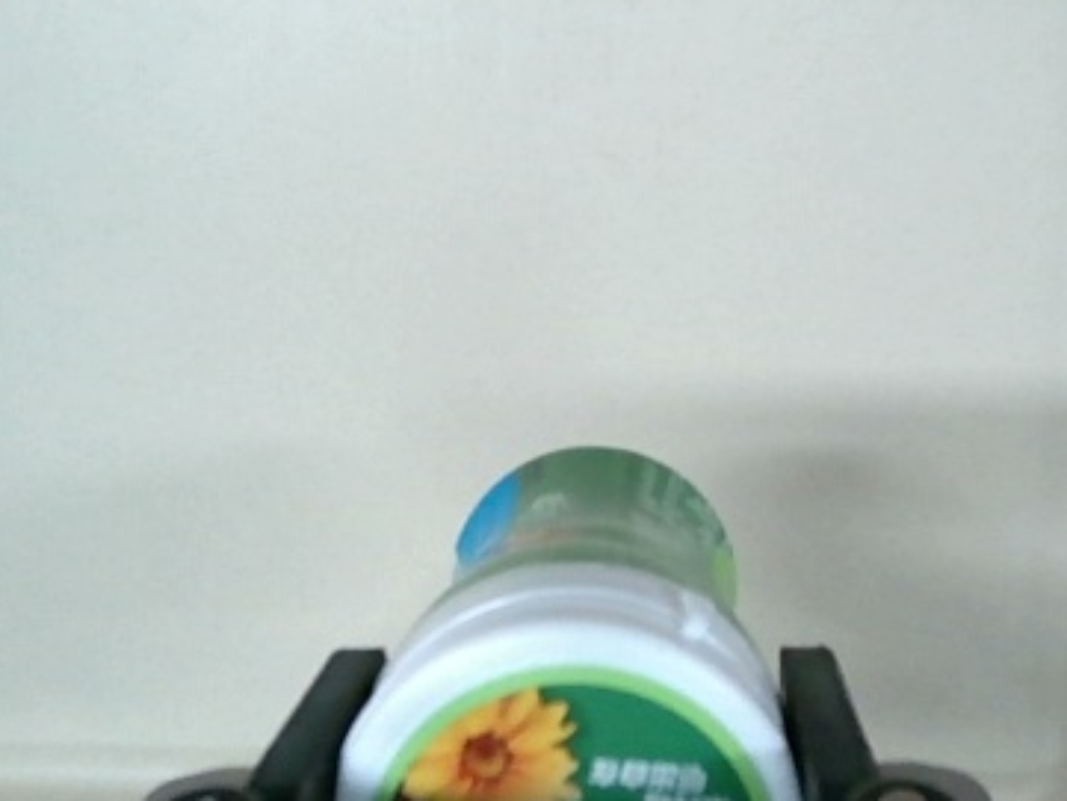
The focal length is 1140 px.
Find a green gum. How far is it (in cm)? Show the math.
Pixel: (577, 755)
Edge pixels: (350, 727), (781, 727)
Size in the image = 781 - 350 = 431 px
Real size: about 4.7 cm
Distance = focal length * real size / size in the image = 1140 * 4.7 / 431 = 12.4 cm
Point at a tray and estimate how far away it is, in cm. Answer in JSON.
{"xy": [471, 178], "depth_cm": 32.7}
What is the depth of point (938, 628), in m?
0.336
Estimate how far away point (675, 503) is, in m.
0.189
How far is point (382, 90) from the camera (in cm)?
32.5
